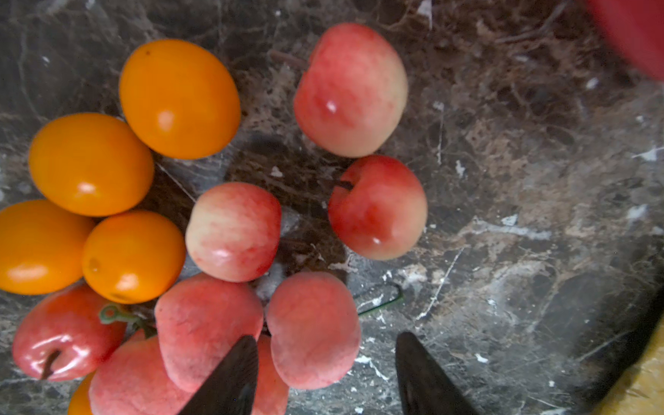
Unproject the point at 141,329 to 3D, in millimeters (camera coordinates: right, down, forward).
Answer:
(-89, 53, 118)

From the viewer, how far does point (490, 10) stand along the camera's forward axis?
9.1 cm

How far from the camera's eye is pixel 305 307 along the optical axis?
0.09 m

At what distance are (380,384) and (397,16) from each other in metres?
0.18

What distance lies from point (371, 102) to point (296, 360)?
0.08 metres

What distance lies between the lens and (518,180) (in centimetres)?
11.6

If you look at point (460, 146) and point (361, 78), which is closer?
point (361, 78)

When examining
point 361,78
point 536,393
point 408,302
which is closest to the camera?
point 361,78

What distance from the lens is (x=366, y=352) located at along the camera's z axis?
15.0 cm

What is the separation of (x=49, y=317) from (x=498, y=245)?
7.72 inches

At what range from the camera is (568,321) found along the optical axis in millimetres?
150

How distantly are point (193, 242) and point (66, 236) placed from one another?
5.4 cm

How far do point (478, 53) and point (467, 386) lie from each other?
17.7 centimetres

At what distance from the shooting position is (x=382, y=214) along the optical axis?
0.08 m

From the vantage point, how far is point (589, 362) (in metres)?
0.16

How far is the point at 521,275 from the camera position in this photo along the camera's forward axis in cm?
13.5

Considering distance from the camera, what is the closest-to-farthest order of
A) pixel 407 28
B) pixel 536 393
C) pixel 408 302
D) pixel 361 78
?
pixel 361 78, pixel 407 28, pixel 408 302, pixel 536 393

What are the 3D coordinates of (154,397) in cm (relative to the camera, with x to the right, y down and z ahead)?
(-7.1, 7.1, 10.2)

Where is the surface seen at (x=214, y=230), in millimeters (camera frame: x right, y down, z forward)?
(-38, 7, 81)

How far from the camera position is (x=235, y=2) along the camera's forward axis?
0.09 metres

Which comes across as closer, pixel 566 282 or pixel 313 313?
pixel 313 313

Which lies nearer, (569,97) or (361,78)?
(361,78)

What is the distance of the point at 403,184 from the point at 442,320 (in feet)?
0.32
